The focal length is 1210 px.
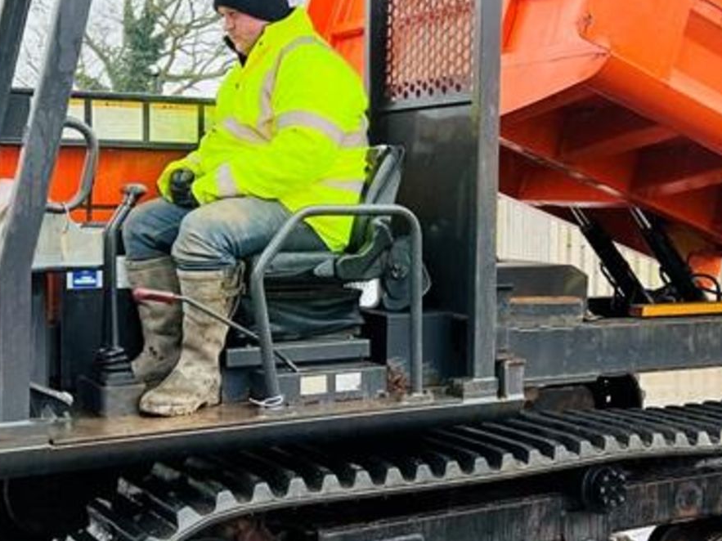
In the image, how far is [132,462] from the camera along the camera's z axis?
3.36m

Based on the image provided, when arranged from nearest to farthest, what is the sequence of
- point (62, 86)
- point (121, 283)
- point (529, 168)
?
point (62, 86)
point (121, 283)
point (529, 168)

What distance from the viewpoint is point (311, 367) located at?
361 centimetres

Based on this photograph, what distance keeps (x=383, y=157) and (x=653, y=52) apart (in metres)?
0.94

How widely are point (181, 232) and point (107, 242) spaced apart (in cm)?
22

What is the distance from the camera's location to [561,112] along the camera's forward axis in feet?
14.6

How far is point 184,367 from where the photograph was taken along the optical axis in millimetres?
3444

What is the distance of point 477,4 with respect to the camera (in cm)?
368

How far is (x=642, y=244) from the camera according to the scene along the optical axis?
207 inches

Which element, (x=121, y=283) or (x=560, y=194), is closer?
(x=121, y=283)

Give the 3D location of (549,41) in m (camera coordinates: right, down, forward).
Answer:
(0.63, -0.76, 3.97)

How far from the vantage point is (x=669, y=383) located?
376 inches

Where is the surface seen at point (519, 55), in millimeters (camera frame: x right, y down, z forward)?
(545, -738, 4118)

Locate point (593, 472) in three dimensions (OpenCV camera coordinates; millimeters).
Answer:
(793, 689, 4135)

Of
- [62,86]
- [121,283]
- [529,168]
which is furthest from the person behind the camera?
[529,168]

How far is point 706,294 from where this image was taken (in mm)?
5030

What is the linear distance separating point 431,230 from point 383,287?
10.7 inches

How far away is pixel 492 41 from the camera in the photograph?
3646 millimetres

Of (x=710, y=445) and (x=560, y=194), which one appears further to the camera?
(x=560, y=194)

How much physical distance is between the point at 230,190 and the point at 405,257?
1.88 ft

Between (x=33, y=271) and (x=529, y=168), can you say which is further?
(x=529, y=168)

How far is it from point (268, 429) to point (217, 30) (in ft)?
56.4

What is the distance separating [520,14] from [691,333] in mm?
1434
